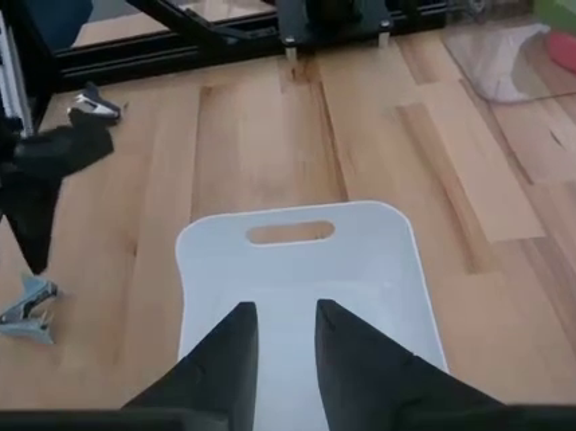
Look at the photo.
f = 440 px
**You're trying to reach the white tray at (384, 274). Move left or right?**
Right

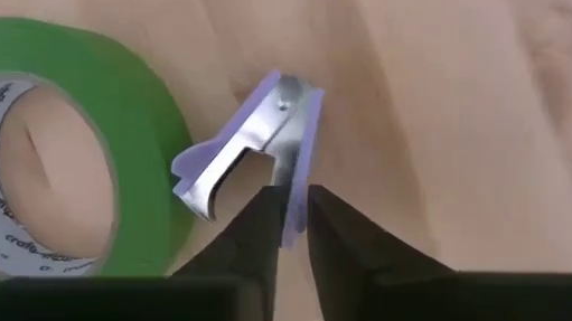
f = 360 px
**You're trying to reach the lilac metal-jawed staple remover at (260, 142). Move left or right?**
Left

